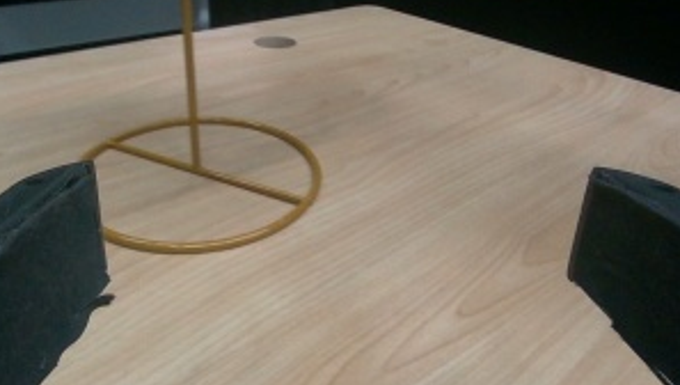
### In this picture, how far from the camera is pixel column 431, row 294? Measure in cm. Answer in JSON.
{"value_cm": 24.9}

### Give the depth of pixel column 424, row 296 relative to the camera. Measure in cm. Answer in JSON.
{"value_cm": 24.7}

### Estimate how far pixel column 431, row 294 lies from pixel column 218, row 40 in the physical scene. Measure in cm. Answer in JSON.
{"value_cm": 43.9}

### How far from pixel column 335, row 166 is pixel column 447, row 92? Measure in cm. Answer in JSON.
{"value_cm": 18.7}

